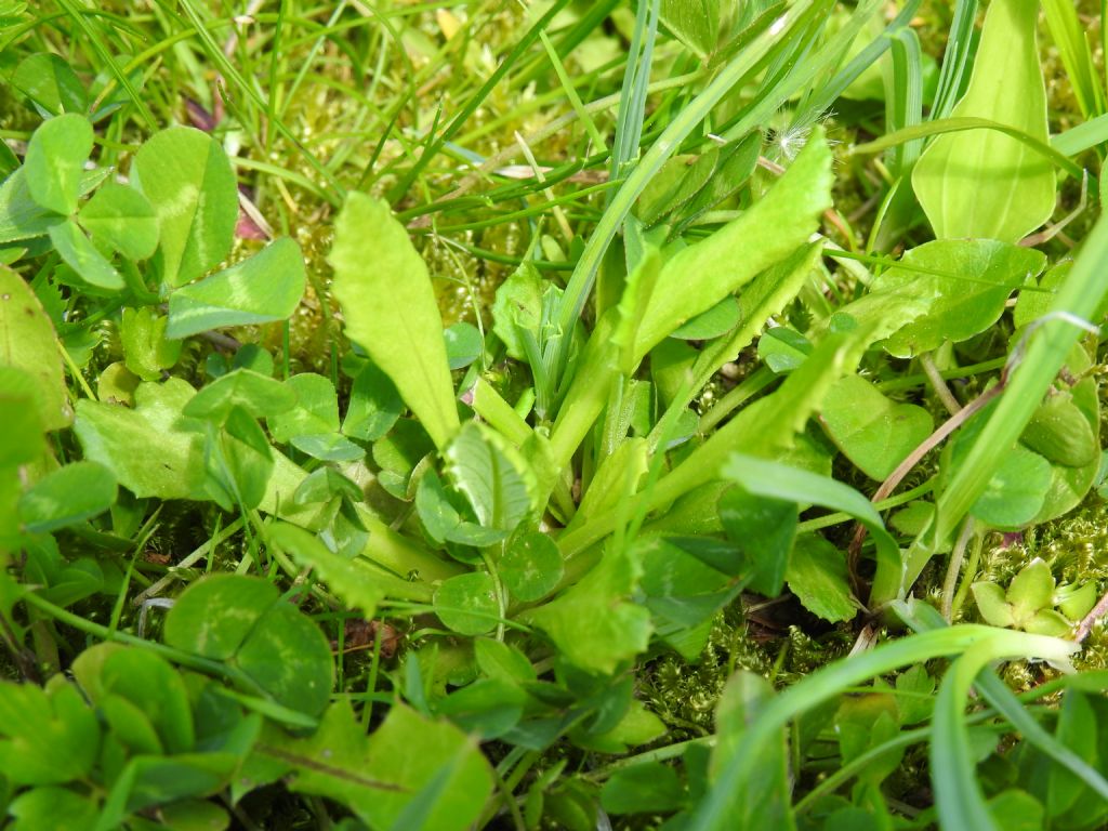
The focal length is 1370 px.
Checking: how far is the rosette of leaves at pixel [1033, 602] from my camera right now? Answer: Roughly 205 mm.
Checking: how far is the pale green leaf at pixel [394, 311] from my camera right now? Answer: Roughly 185 mm.
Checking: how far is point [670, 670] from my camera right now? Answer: Roughly 201 mm.
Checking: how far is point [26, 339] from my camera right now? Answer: Roughly 189 mm.
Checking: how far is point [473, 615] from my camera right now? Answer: Roughly 185 mm.
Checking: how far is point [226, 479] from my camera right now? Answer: Roughly 187 mm.
